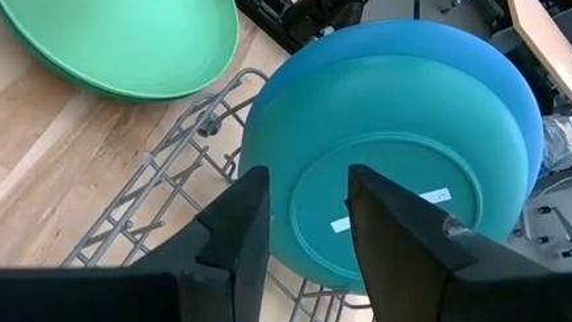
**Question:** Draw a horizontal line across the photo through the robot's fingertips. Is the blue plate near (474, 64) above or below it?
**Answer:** above

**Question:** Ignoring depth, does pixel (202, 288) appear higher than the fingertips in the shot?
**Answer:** no

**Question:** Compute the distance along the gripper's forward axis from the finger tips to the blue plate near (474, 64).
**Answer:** 0.191 m

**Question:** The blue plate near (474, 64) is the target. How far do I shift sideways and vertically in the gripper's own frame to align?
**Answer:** right by 0.134 m and down by 0.022 m

